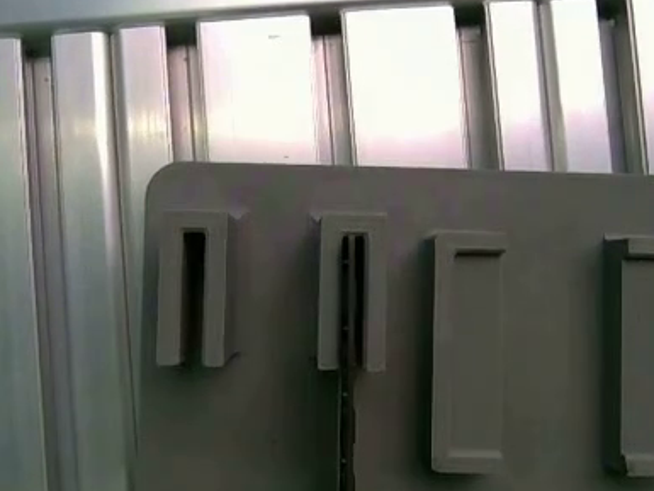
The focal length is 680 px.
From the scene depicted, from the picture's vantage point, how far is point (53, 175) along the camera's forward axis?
177 millimetres

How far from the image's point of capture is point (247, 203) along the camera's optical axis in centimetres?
17.5

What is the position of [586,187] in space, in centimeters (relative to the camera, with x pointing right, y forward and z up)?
(6.8, 18.0, 1.5)

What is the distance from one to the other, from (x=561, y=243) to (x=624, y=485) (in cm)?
6.5

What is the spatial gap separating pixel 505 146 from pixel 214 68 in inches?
3.21

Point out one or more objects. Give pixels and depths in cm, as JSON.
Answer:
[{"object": "raised bracket", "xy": [330, 299], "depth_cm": 15.6}]

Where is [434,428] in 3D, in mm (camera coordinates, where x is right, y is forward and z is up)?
(26, 166, -45)

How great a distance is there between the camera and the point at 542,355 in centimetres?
17.8

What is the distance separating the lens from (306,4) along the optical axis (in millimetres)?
183

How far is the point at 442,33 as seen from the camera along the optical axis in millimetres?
186

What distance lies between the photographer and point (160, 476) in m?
0.17

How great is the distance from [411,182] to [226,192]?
1.90 inches

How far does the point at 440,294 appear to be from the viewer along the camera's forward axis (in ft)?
0.55

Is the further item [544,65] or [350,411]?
[544,65]

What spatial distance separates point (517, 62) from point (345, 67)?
0.05 m

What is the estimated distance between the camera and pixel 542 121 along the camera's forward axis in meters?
0.19
